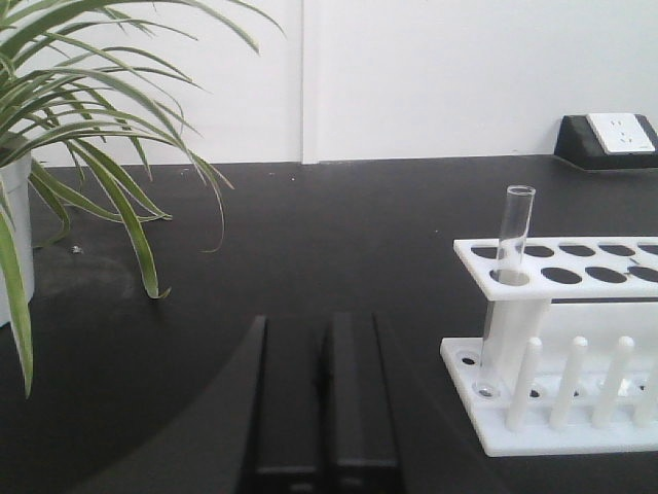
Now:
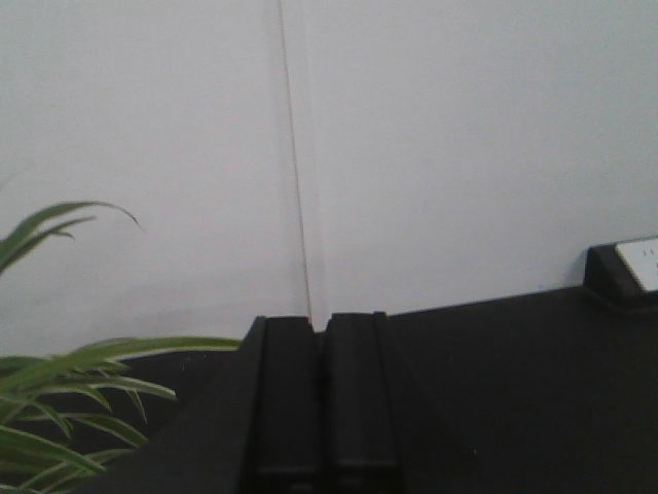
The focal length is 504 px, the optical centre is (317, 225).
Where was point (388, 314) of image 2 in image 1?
[372, 158]
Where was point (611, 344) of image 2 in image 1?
[570, 186]
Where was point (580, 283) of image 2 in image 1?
[550, 151]
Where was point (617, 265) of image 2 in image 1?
[586, 130]
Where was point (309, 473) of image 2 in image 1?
on the gripper
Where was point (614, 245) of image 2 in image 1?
[585, 115]
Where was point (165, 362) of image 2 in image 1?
[164, 168]
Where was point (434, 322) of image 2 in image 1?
[414, 164]
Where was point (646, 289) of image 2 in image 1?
[608, 151]
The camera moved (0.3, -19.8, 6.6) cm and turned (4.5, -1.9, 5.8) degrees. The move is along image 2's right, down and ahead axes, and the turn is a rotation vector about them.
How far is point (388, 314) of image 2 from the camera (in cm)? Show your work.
Same point in image 1: (372, 158)
Lens distortion: small
Without the rotation = (372, 158) rotated by (-4.5, 1.9, -5.8) degrees = (383, 192)
Shift in y = 192 − 314 = -122 px
Pixels from centre = 192 − 225 = -33 px
Depth = (focal length × move down − pixels from centre × move ahead) ÷ shift = (504 × (-19.8) − (-33) × 6.6) ÷ (-122) = (-9979.2 − (-217.8)) ÷ (-122) = -9761.4 ÷ (-122) = 80.0 cm
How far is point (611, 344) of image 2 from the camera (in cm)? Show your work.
Same point in image 1: (570, 186)
Lens distortion: small
Without the rotation = (570, 186) rotated by (-4.5, 1.9, -5.8) degrees = (587, 199)
Shift in y = 199 − 344 = -145 px
Pixels from centre = 199 − 225 = -26 px
Depth = (focal length × move down − pixels from centre × move ahead) ÷ shift = (504 × (-19.8) − (-26) × 6.6) ÷ (-145) = (-9979.2 − (-171.6)) ÷ (-145) = -9807.6 ÷ (-145) = 67.6 cm
